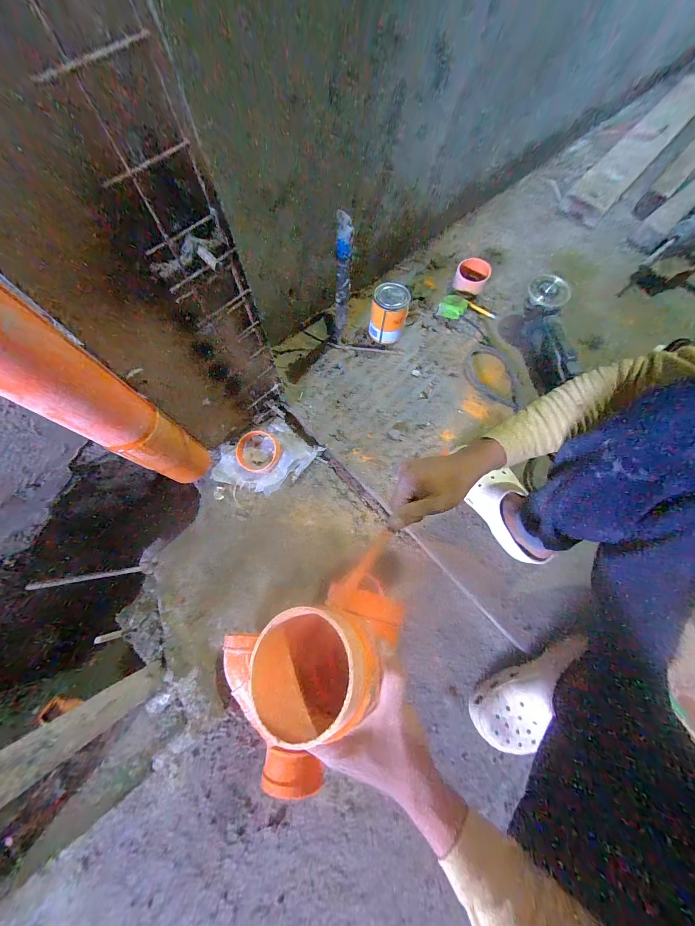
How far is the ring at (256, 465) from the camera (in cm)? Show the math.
Endpoints: (235, 451), (282, 451)
Real size ≈ 10.1 cm
Size in pixels = 282 - 235 = 47 px
Focal length ≈ 300 px
Depth = focal length × real size / size in pixels = 300 × 10.1 / 47 = 64.5 cm
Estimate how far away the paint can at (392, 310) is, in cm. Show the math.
Endpoints: (394, 282), (384, 345)
Real size ≈ 14.8 cm
Size in pixels = √((394 - 384)² + (345 - 282)²) = 64 px
Depth = focal length × real size / size in pixels = 300 × 14.8 / 64 = 69.4 cm
